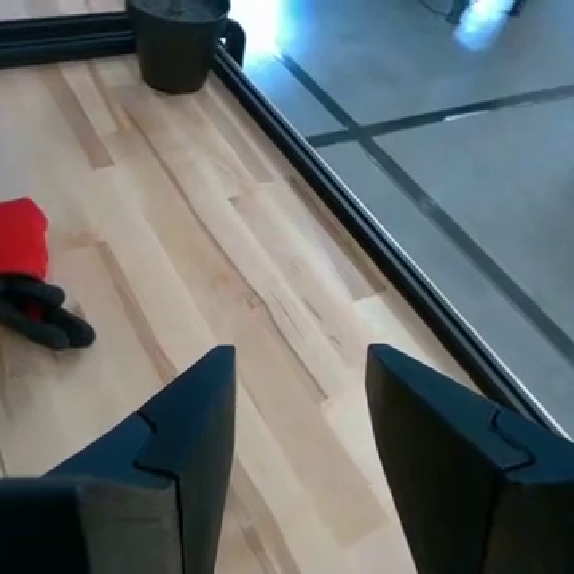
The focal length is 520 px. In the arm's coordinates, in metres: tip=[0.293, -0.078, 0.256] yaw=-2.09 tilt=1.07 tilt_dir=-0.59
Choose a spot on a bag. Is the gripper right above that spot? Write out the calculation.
Bag: pixel (8, 262)
Going straight down, the gripper lands: below the image
Offset right in the image ≈ -0.172 m
Offset up in the image ≈ 0.198 m
Image right, in the arm's axes = (cos(yaw), sin(yaw)) = (cos(-2.09), sin(-2.09)) = (-0.496, -0.868)
Image up, in the arm's axes = (-sin(yaw), cos(yaw)) = (0.868, -0.496)
Move = offset right × image right + offset up × image up = -0.172 × (-0.496, -0.868) + 0.198 × (0.868, -0.496) = (0.257, 0.051) m
Target = tip + move = (0.293, -0.078) + (0.257, 0.051) = (0.550, -0.027) m
Distance to move = √(0.257² + 0.051²) = 0.262 m
Lined up (within 0.02 m)? 0.262 ≥ 0.02, so no
